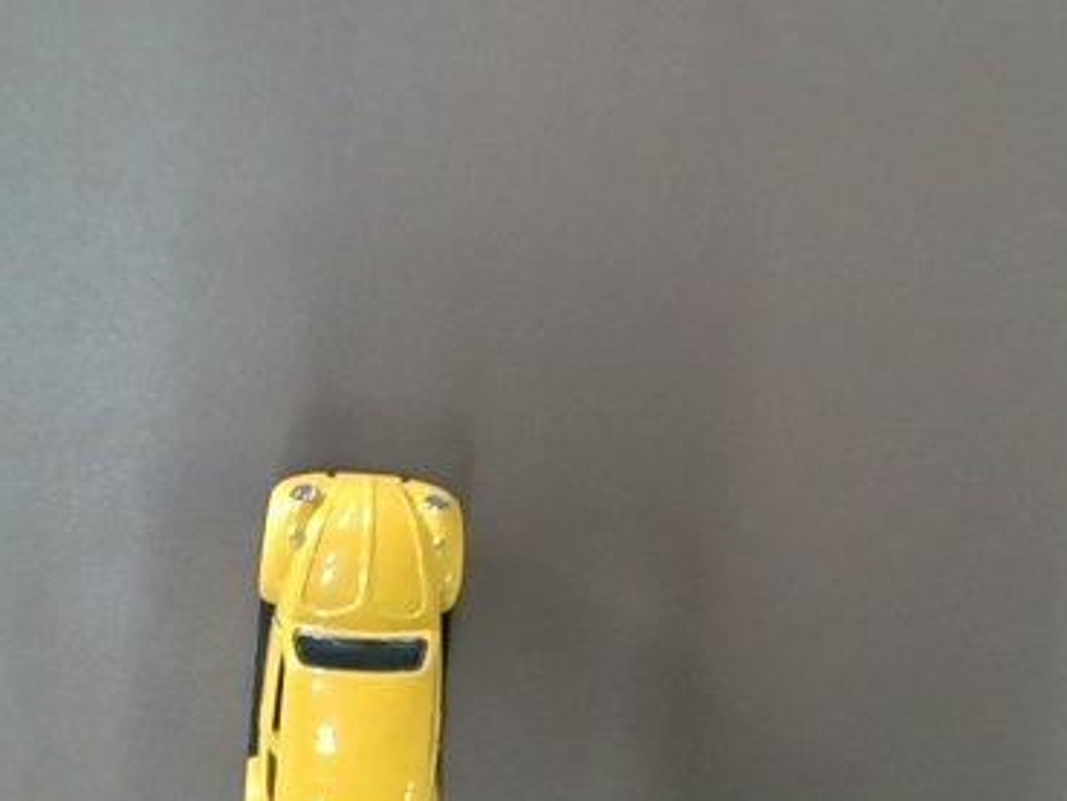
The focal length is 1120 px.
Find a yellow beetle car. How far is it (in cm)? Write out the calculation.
Pixel: (360, 547)
Edge pixels: (256, 698), (440, 715)
Apparent span = √((440 - 256)² + (715 - 698)²) = 185 px
Physical span ≈ 4.2 cm
Depth = focal length · physical span / apparent span = 1120 · 4.2 / 185 = 25.4 cm
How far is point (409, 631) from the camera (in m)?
0.253
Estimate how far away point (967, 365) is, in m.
0.305
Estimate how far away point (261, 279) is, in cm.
26.7
